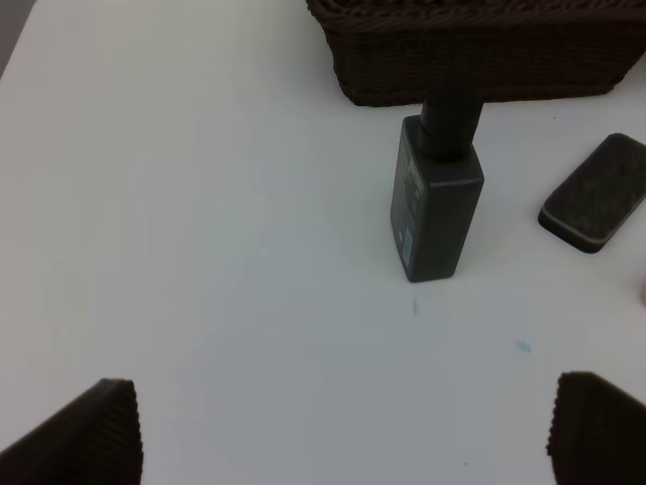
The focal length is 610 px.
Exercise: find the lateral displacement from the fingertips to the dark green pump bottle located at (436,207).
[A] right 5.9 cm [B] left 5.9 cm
A

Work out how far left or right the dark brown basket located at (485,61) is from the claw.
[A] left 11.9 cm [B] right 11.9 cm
B

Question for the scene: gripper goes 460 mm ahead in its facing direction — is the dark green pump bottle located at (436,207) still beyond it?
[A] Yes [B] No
B

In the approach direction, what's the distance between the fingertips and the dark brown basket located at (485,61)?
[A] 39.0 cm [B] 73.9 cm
A

